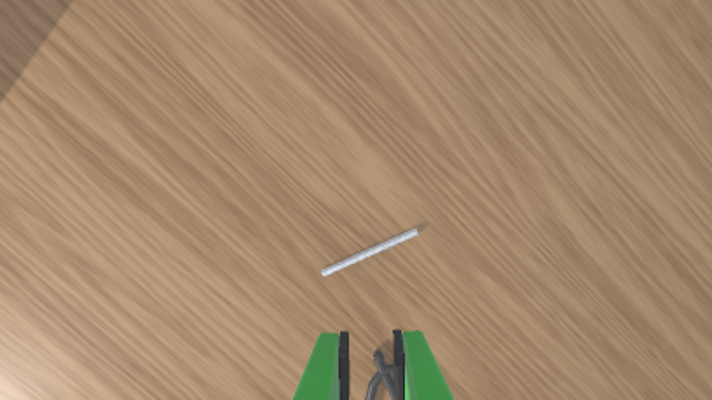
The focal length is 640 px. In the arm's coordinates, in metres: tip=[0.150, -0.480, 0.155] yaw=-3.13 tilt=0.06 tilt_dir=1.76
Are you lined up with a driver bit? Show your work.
Driver bit: at (370, 252)
Where the gripper would land: (363, 195)
Error right in the picture ~ 0.003 m
Error up in the picture ~ -0.030 m
Picture right, in the arm's axes = (cos(yaw), sin(yaw)) = (cos(-3.13), sin(-3.13)) = (-1.000, -0.012)
Picture up, in the arm's axes = (-sin(yaw), cos(yaw)) = (0.012, -1.000)
Move = error right * picture right + error up * picture up = 0.003 * (-1.000, -0.012) + (-0.030) * (0.012, -1.000) = (-0.003, 0.030) m
Target = tip + move = (0.150, -0.480) + (-0.003, 0.030) = (0.147, -0.450) m
Length of the move = sqrt((-0.003)**2 + 0.030**2) = 0.030 m
Lined up (within 0.02 m)? 0.030 >= 0.02, so no
